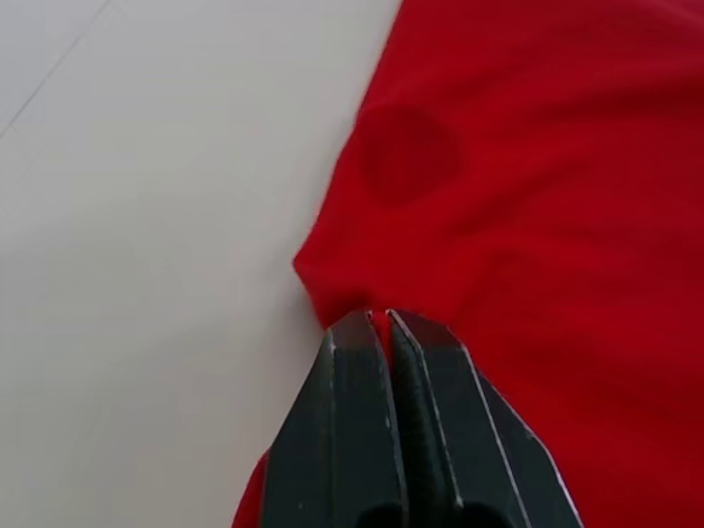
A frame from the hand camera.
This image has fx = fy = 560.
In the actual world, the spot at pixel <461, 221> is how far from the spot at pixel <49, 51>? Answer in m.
Around 0.191 m.
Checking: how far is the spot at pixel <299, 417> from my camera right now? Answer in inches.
2.5 in.
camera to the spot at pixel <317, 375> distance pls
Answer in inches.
It's 2.8 in away.
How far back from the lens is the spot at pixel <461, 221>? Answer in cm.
The spot at pixel <461, 221> sits about 14.9 cm away.
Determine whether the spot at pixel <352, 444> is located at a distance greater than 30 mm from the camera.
yes
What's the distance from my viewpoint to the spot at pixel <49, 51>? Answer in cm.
Around 22.8 cm.
